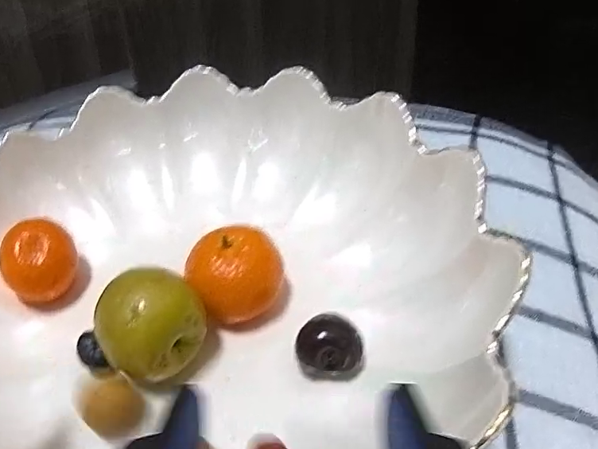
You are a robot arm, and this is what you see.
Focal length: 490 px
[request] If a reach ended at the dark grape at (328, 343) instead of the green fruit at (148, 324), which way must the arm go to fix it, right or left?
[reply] left
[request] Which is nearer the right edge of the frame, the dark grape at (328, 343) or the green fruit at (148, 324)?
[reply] the dark grape
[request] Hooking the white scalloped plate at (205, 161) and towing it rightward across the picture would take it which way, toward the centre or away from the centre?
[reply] toward the centre
